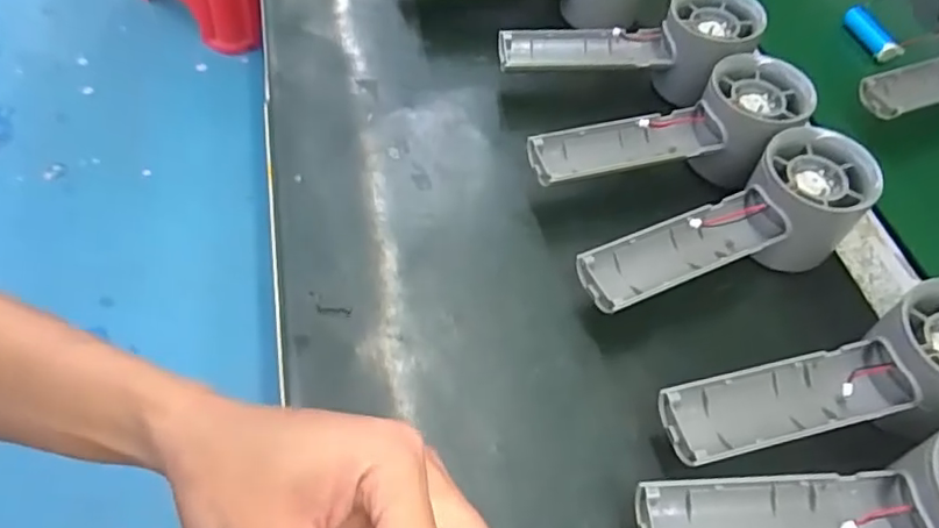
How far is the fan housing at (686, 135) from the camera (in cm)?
37.7
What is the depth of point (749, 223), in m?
0.316
